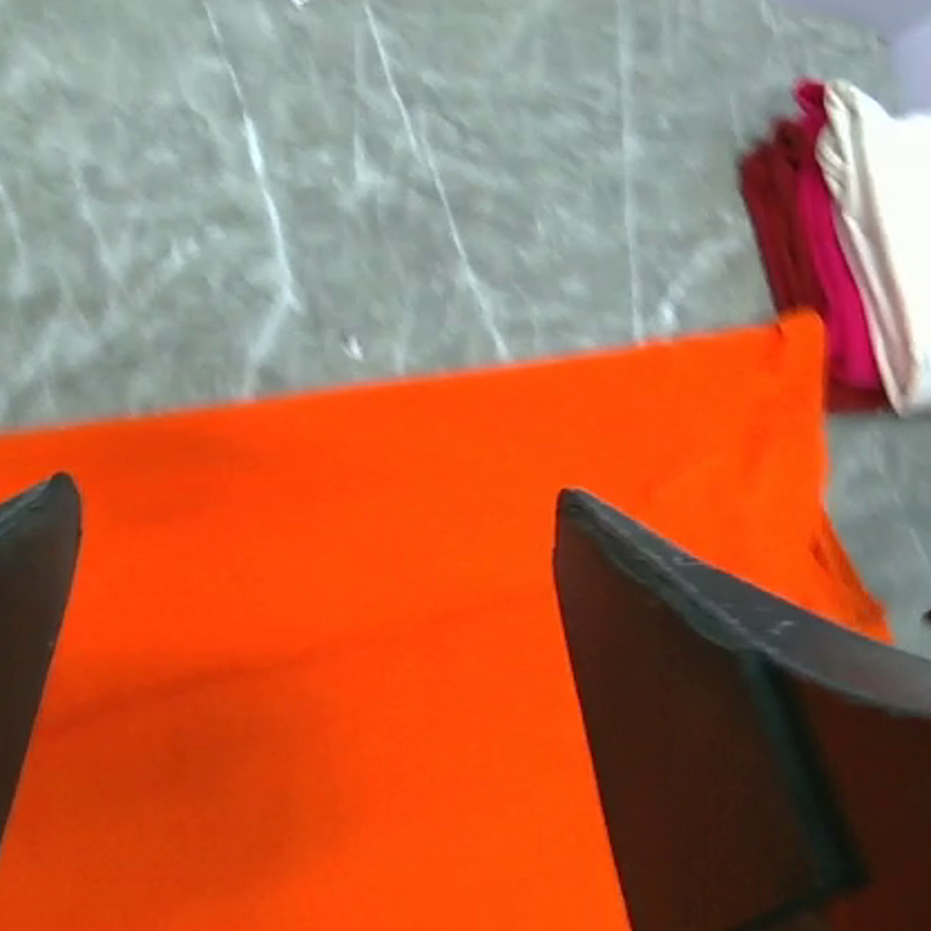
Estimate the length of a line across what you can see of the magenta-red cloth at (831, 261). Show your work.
Physical span ≈ 21.8 cm
Edge pixels: (798, 86), (856, 387)
Span in pixels = √((856 − 798)² + (387 − 86)²) = 307 px
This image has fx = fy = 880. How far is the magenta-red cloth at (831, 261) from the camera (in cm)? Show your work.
Distance = focal length × physical span ÷ span in pixels = 880 × 21.8 ÷ 307 = 62.5 cm
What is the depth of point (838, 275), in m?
0.589
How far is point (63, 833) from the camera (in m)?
0.320
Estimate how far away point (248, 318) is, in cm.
41.0
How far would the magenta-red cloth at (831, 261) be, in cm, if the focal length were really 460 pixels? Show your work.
Distance = focal length × physical span ÷ span in pixels = 460 × 21.8 ÷ 307 = 32.7 cm
